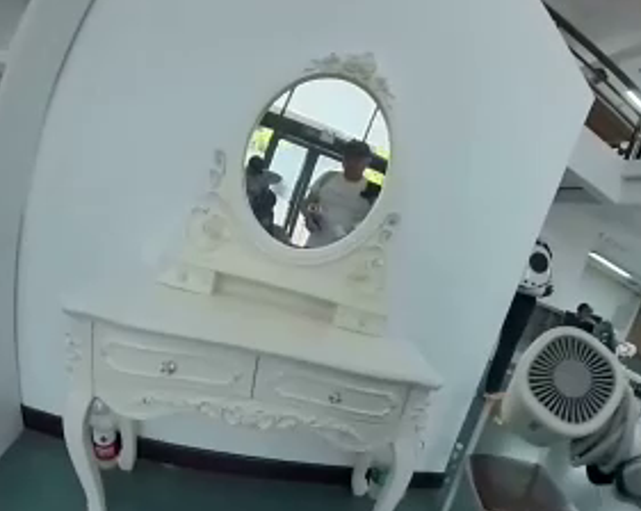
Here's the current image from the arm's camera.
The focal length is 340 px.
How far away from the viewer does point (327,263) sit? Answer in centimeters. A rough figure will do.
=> 125 centimeters.
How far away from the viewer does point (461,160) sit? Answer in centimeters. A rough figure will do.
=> 123 centimeters.
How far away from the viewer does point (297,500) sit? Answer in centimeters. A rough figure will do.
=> 125 centimeters.
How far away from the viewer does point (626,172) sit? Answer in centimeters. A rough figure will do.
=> 257 centimeters.
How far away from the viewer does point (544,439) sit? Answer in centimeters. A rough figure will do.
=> 15 centimeters.
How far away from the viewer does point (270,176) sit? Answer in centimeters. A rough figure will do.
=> 126 centimeters.
